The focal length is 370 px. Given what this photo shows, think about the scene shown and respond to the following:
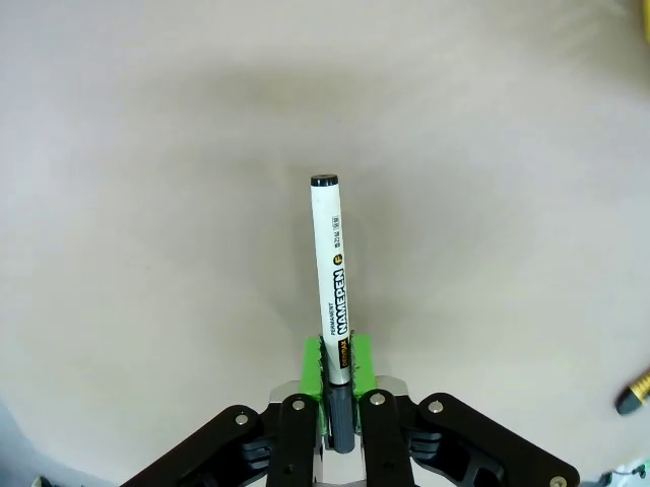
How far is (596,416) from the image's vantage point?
207mm

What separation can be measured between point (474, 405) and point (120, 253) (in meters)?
0.219

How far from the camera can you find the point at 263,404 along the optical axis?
0.199 metres

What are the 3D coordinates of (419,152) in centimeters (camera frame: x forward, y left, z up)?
(14.7, -4.1, 3.9)

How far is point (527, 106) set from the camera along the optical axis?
136 millimetres

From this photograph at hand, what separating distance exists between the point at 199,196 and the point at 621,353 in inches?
10.97

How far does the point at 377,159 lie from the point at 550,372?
17.0cm

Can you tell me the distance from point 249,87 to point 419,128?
7.2 centimetres

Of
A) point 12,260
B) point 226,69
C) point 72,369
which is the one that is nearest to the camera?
point 226,69

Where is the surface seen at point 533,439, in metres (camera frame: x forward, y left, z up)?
(0.212, -0.155, -0.142)

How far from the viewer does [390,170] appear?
0.150 metres

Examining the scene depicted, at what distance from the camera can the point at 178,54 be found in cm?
13.4

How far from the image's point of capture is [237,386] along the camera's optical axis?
7.66 inches

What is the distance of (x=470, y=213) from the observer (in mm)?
156

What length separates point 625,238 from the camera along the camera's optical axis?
0.157 m

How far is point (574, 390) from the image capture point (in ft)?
0.640

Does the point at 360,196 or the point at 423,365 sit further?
the point at 423,365

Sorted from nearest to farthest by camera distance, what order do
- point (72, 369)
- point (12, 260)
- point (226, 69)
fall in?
point (226, 69), point (12, 260), point (72, 369)

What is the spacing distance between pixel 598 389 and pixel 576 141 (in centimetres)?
17.9

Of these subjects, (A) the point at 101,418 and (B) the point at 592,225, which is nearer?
(B) the point at 592,225

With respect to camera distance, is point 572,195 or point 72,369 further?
point 72,369

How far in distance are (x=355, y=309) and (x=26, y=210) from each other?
0.192 meters

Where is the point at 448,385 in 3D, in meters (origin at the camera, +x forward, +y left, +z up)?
(0.191, -0.071, -0.079)
